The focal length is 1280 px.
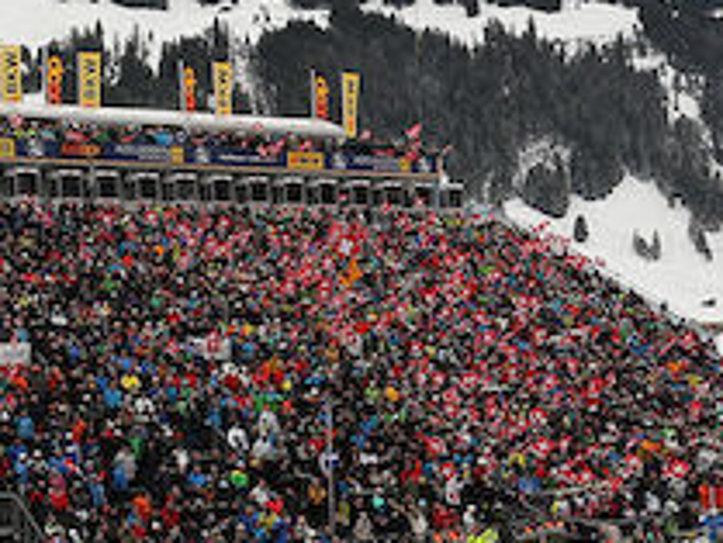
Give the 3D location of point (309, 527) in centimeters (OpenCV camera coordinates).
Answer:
(-107, 516, 2600)

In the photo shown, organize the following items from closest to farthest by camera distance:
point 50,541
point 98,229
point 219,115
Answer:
point 50,541
point 98,229
point 219,115

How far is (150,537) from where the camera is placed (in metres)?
23.7

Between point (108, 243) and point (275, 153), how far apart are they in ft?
34.0

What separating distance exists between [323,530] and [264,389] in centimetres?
458

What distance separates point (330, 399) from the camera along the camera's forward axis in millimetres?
29759

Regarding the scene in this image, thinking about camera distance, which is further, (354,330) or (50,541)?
(354,330)

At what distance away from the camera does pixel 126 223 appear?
38838mm

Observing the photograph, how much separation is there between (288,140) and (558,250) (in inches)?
429

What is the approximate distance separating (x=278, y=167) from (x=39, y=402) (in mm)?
19759

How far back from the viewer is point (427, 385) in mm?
33076

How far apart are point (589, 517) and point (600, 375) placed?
27.5ft

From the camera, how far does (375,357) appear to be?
3336 cm

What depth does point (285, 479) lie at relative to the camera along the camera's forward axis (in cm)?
2731

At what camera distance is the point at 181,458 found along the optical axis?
26.0 meters

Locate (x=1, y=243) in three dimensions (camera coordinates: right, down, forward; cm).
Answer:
(-990, -76, 3474)

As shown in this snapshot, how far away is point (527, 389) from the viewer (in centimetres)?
3454

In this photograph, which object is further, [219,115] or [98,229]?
[219,115]

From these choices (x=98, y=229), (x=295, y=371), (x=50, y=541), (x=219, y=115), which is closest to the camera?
(x=50, y=541)

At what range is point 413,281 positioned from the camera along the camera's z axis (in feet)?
131

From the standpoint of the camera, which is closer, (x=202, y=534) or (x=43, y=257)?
(x=202, y=534)

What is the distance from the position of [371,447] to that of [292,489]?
2.74 m

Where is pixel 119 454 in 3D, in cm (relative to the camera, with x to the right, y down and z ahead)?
(-487, 367, 2561)
